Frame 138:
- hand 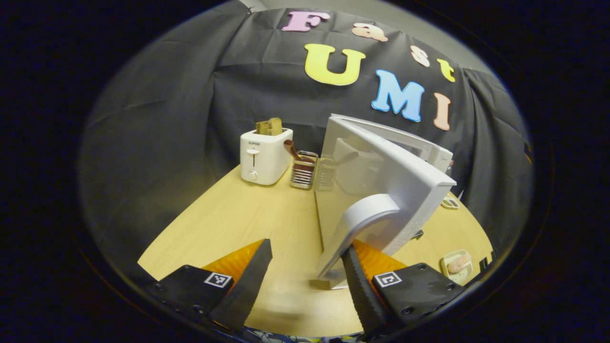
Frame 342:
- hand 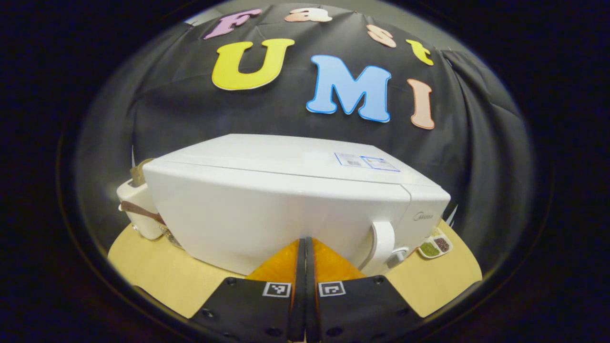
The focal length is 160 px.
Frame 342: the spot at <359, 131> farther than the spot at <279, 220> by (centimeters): 45
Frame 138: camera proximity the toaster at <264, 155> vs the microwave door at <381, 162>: microwave door
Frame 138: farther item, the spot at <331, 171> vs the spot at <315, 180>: spot at <315, 180>
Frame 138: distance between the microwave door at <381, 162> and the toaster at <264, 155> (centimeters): 37
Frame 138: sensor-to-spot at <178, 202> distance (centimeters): 58
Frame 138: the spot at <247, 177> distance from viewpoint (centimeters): 48
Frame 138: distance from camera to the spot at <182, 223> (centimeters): 27
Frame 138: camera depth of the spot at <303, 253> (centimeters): 28
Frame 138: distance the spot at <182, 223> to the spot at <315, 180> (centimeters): 44
